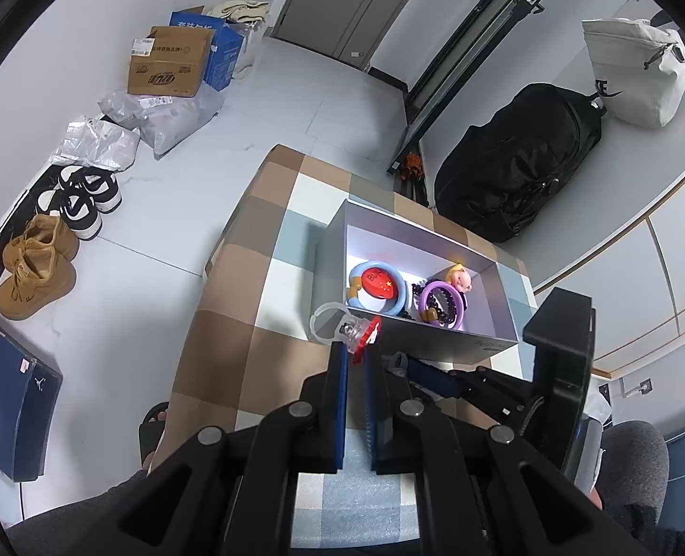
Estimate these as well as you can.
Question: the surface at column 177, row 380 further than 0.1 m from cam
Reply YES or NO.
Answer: YES

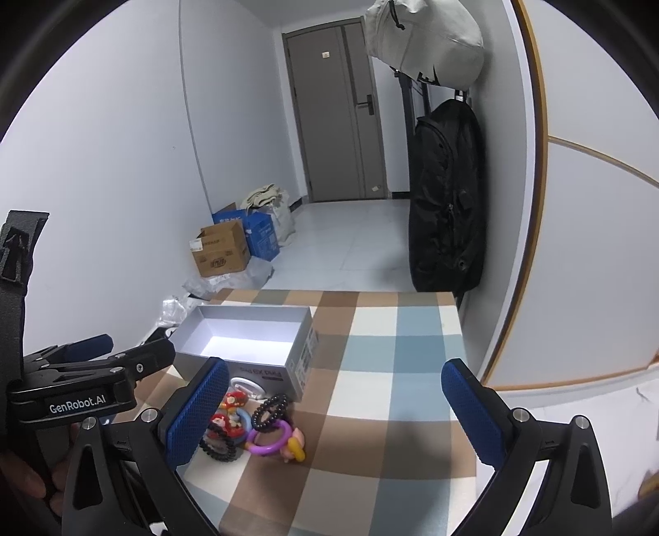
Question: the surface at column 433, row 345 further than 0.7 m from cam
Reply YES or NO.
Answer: NO

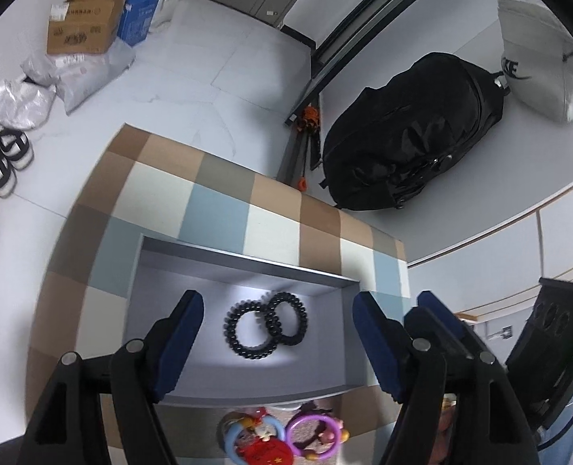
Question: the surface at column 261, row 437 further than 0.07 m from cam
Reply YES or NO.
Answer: YES

